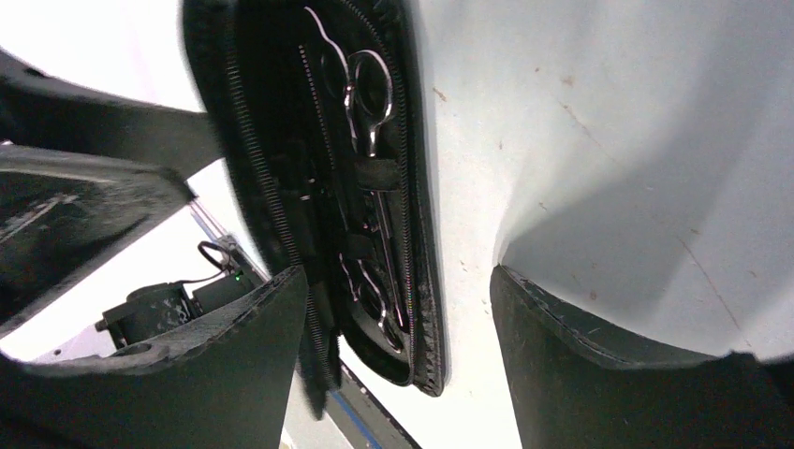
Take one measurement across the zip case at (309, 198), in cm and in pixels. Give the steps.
Physical size ≈ 8.3 cm
Opposite edges: (242, 210), (426, 178)
Size in pixels = sqrt((426 - 242)^2 + (210 - 178)^2) = 187 px
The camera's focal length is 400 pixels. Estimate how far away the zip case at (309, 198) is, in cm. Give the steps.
Depth = focal length * physical size / size in pixels = 400 * 8.3 / 187 = 17.8 cm
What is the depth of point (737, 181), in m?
0.085
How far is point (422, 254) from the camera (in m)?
0.178
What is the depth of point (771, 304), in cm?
8.8
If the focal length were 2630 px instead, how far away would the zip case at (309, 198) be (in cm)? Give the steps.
Depth = focal length * physical size / size in pixels = 2630 * 8.3 / 187 = 116.7 cm
